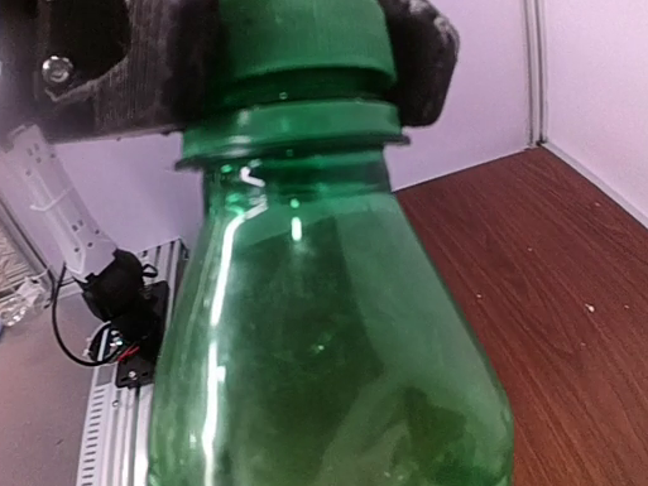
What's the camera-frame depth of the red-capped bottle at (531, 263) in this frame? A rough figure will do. I can't see the red-capped bottle here.
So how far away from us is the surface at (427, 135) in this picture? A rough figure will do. Roughly 73 centimeters from the viewpoint.
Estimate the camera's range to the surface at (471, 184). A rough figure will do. It's about 68 centimeters away.
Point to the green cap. (300, 15)
